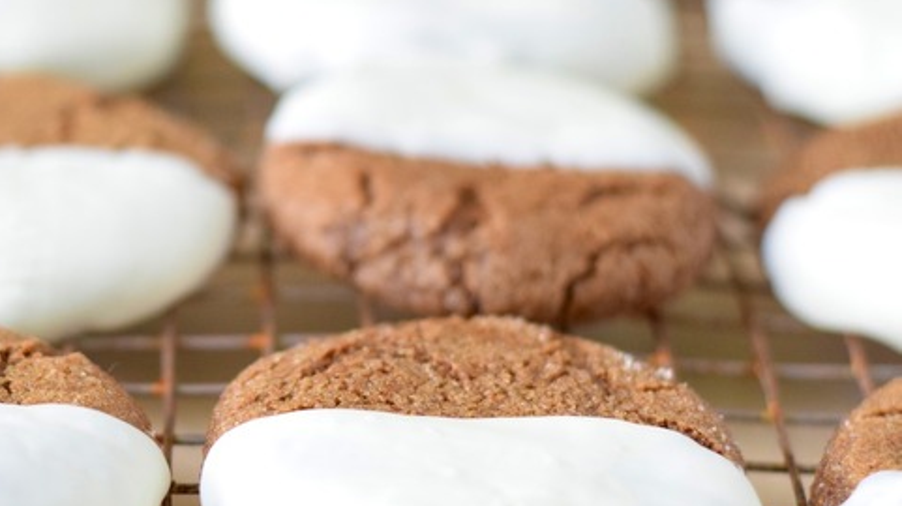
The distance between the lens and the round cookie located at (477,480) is 283 mm.
